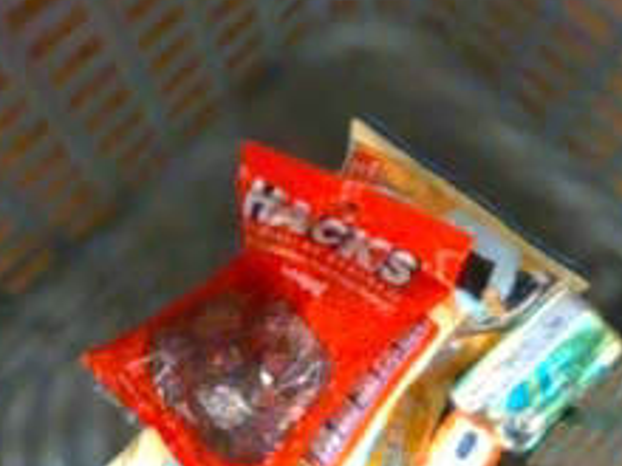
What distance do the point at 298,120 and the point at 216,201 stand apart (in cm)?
6.1

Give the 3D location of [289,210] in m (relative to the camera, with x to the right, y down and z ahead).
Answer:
(-0.008, -0.011, 0.429)

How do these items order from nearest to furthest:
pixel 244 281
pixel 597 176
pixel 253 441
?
1. pixel 253 441
2. pixel 244 281
3. pixel 597 176

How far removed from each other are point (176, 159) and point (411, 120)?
126mm

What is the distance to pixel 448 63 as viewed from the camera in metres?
0.500

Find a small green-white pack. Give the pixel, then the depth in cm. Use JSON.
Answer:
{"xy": [527, 365], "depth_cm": 41.2}

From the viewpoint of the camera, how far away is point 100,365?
1.425ft

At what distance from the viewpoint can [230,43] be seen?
438 millimetres

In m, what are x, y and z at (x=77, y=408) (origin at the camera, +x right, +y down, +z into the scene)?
(-0.110, 0.082, 0.463)

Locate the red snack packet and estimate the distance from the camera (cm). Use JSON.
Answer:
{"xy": [261, 340], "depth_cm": 42.2}

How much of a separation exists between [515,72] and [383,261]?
131 millimetres

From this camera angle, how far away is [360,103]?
19.53 inches

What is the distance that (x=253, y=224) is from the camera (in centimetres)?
43.6

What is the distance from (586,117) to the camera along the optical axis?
45.0 cm

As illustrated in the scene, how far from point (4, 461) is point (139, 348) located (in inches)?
3.53

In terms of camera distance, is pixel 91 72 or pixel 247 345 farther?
pixel 247 345

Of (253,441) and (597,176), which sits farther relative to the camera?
(597,176)

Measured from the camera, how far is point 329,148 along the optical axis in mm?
490

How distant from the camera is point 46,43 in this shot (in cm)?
33.2
